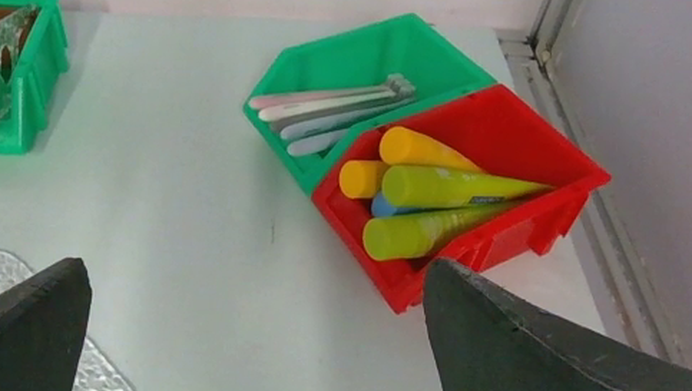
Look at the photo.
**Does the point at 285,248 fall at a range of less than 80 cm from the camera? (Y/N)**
Y

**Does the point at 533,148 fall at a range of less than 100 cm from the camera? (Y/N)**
Y

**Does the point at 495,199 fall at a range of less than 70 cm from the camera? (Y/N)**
Y

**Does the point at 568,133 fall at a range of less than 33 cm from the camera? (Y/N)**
N

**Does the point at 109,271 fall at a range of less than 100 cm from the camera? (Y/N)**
Y

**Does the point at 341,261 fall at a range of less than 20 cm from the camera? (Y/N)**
N

